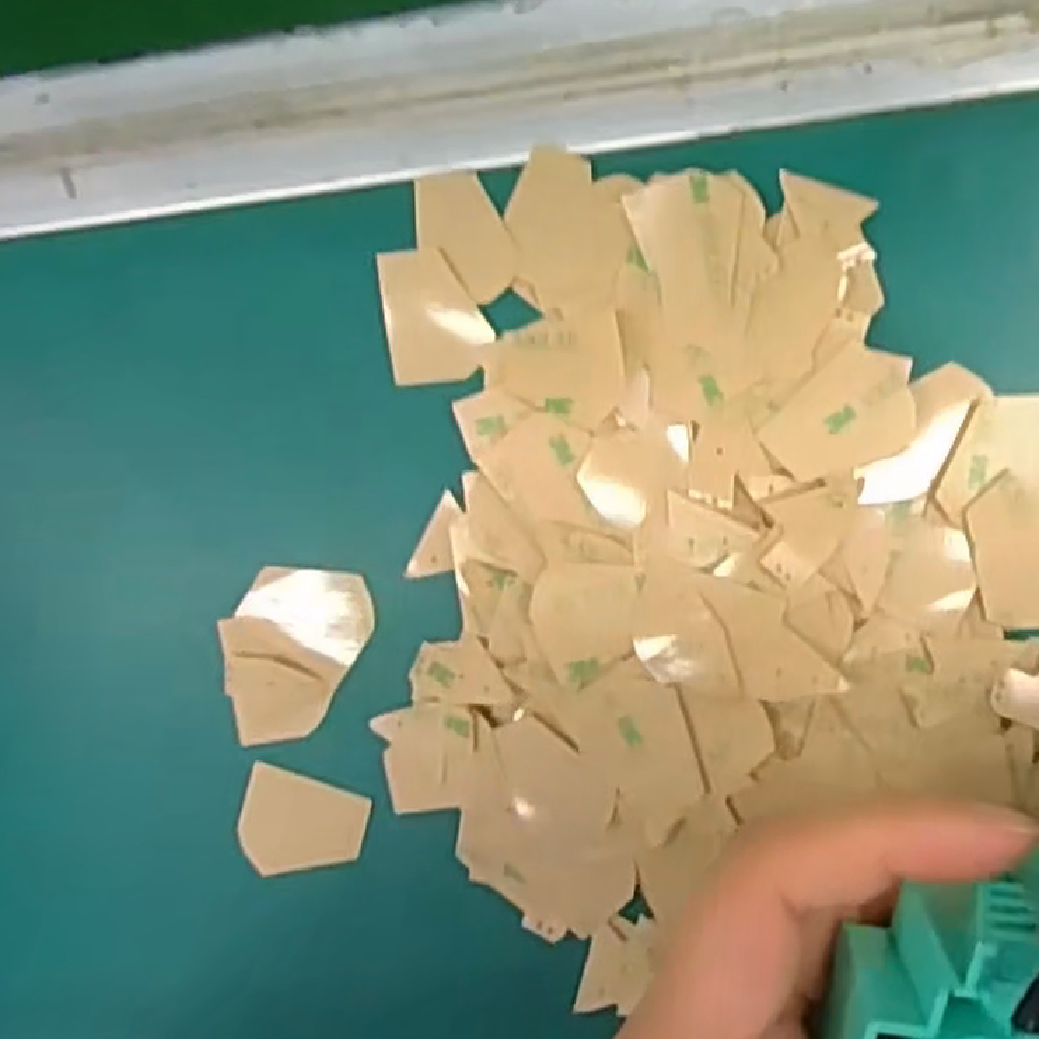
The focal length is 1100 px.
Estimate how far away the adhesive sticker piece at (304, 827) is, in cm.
25.1
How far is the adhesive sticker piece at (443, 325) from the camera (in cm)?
24.6
